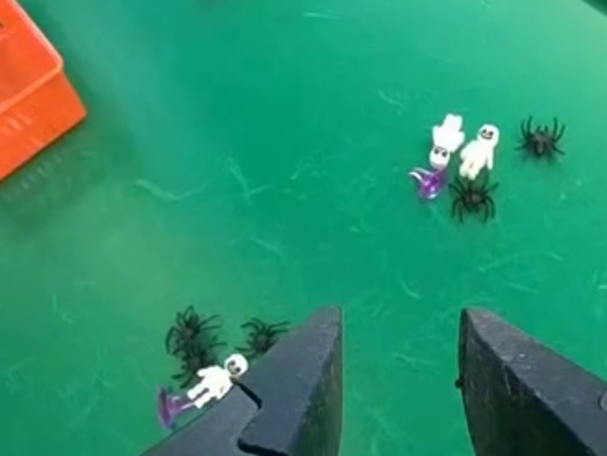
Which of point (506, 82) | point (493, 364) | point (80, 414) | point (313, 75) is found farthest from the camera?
point (313, 75)

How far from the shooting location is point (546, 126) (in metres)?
0.36

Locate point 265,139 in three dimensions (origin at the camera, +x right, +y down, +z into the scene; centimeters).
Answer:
(-2.4, -5.8, 40.4)

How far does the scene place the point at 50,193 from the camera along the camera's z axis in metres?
0.42

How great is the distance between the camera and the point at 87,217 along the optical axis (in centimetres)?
40.9

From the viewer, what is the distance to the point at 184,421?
334 mm

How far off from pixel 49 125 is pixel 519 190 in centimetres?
31.2

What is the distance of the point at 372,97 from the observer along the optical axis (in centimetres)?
40.0

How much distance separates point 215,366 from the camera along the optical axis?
0.34 m

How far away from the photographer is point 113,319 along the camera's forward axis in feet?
1.22

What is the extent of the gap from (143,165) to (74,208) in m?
0.05

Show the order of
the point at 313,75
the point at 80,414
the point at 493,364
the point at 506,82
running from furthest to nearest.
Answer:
the point at 313,75 > the point at 506,82 > the point at 80,414 > the point at 493,364

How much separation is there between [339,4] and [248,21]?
0.224 ft

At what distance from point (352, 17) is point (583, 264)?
0.24m

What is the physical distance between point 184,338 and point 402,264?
0.13 meters

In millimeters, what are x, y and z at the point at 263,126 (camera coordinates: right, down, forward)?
(-26, -67, 409)

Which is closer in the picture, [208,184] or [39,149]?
[208,184]

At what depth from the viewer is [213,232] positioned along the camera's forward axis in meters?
0.38

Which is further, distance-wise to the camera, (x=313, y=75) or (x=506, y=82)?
(x=313, y=75)

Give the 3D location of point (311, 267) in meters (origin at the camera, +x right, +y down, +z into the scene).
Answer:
(0.006, 0.023, 0.356)

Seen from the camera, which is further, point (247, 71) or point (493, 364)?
point (247, 71)

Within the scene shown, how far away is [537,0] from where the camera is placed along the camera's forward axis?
40.3 cm

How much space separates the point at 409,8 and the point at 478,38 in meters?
0.06
